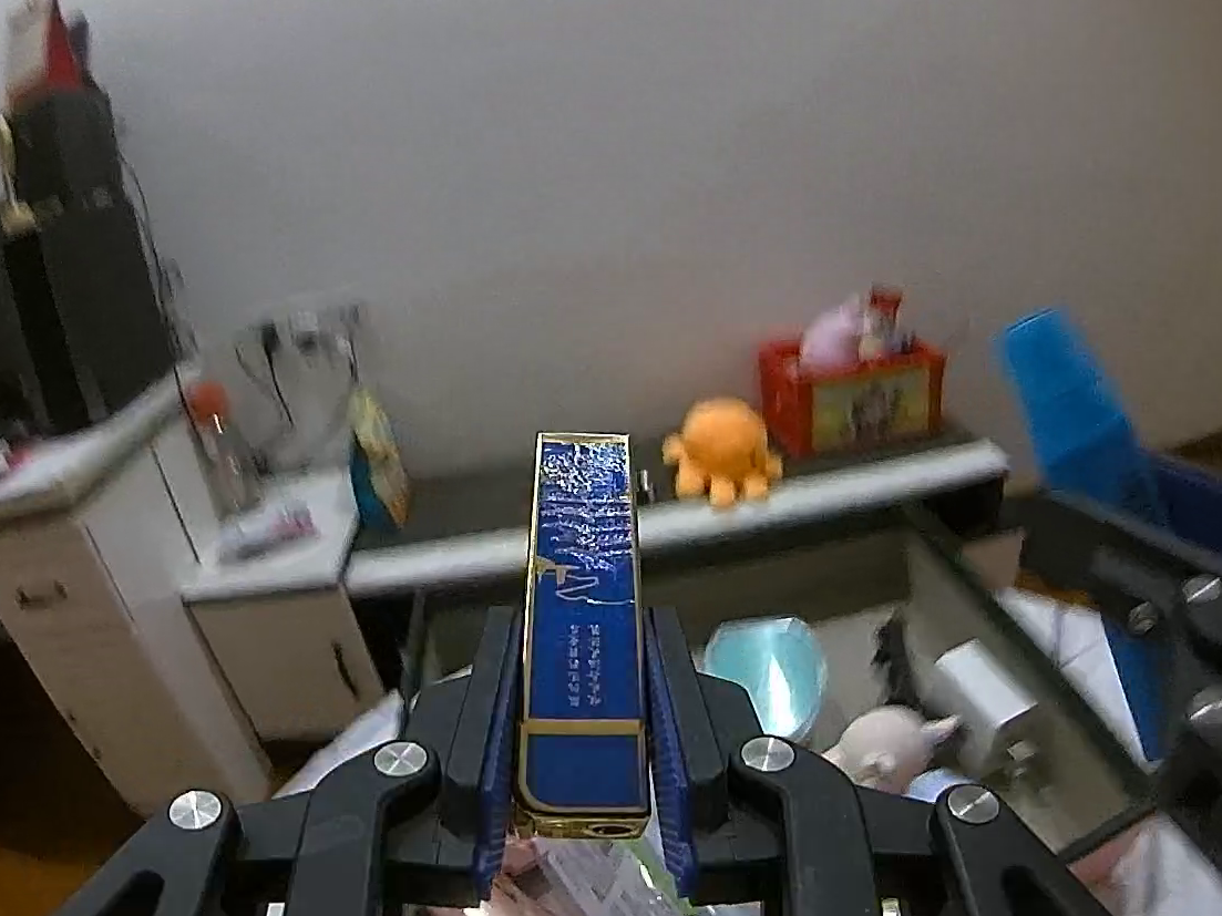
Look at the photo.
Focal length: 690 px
The physical width of the orange plush octopus at column 722, row 453 comes out to 156 millimetres.
The range from the camera to the orange plush octopus at column 722, row 453 is 1066 millimetres.
